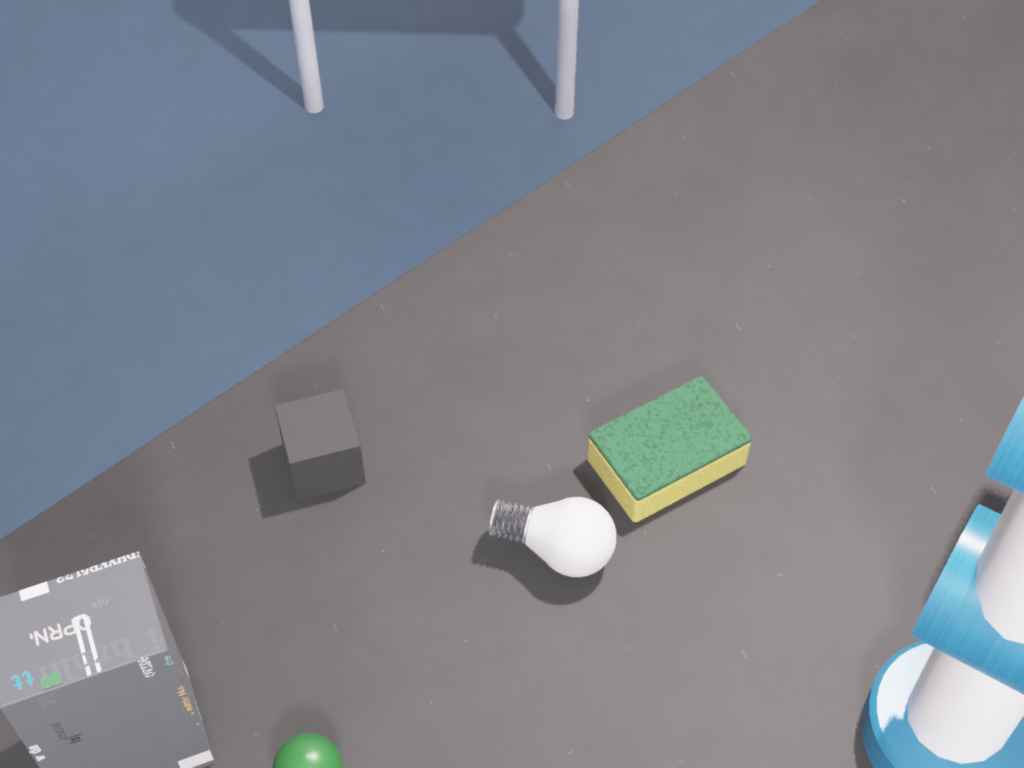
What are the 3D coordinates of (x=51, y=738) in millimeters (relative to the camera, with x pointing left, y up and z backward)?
(256, -197, -867)

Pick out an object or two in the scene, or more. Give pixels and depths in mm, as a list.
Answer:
- bulb (560, 533): 1013 mm

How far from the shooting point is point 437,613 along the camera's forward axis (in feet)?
3.388

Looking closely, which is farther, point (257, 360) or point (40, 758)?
point (257, 360)

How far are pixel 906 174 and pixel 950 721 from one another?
20.17 inches

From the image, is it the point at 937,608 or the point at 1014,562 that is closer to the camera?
the point at 1014,562

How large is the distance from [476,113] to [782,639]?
58.11 inches

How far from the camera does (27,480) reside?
1.988 m

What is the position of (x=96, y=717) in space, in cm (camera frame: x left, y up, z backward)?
(23.1, -18.6, -86.8)

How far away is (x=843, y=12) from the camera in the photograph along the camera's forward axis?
4.484 ft

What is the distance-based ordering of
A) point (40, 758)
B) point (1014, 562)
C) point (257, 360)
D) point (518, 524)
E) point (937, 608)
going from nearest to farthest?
point (1014, 562) → point (937, 608) → point (40, 758) → point (518, 524) → point (257, 360)

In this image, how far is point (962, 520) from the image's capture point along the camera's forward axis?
1.074 m

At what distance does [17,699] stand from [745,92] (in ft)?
2.577

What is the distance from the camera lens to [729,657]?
1.015 meters

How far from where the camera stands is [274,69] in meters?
2.414

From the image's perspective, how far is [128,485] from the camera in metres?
1.089

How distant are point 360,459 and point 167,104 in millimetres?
1454

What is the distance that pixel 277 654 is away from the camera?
1.016m
